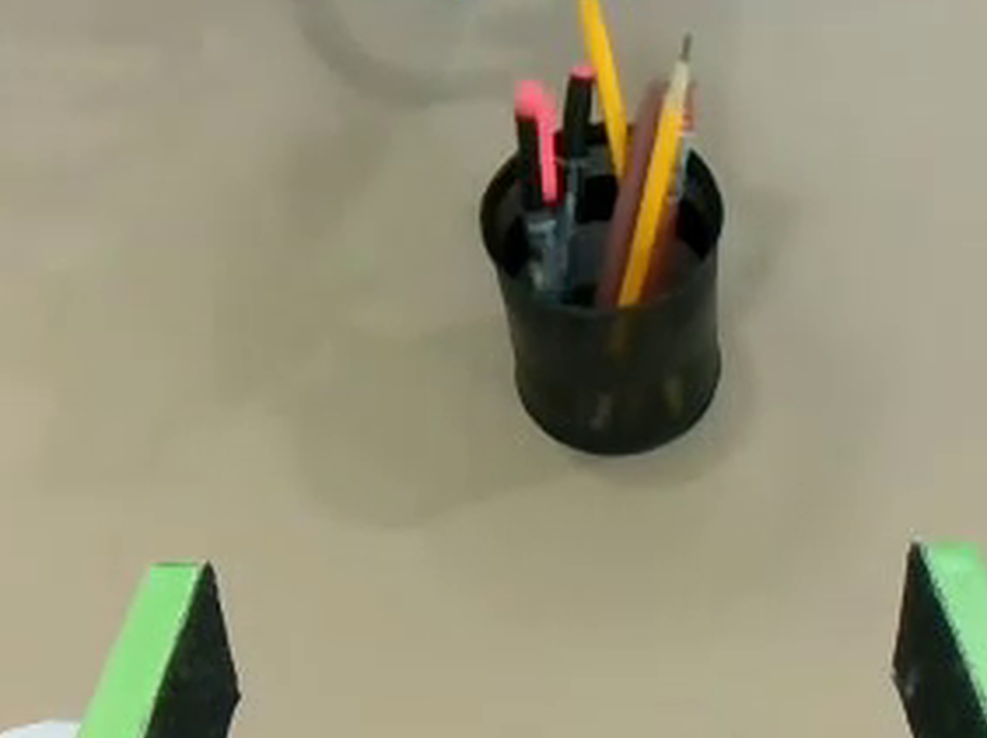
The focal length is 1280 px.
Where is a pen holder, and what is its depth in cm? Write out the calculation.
Pixel: (617, 382)
Edge pixels: (602, 155), (602, 452)
Span in pixels = 452 - 155 = 297 px
Physical span ≈ 11.3 cm
Depth = focal length * physical span / span in pixels = 1280 * 11.3 / 297 = 48.7 cm
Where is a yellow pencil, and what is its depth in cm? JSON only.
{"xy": [617, 131], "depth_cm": 44.0}
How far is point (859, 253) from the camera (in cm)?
52.7
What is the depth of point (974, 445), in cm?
46.5
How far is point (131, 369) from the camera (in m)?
0.529
